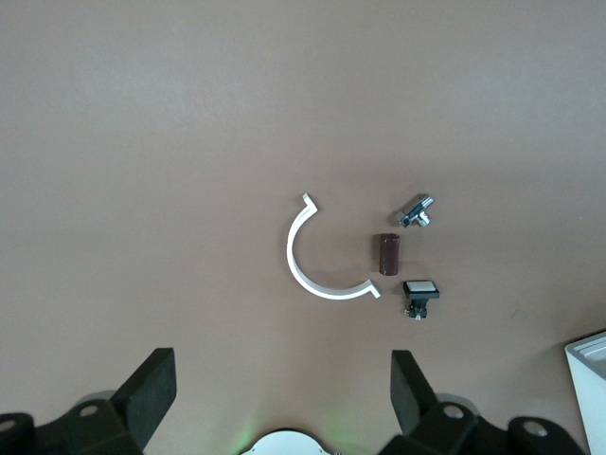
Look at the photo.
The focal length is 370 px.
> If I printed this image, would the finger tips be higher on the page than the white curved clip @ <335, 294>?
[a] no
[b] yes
a
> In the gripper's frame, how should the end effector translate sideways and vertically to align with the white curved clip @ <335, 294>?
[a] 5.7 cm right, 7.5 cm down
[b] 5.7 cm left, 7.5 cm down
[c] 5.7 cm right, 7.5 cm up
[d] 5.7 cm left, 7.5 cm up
a
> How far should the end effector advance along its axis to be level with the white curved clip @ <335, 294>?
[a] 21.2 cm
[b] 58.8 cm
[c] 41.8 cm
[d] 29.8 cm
c
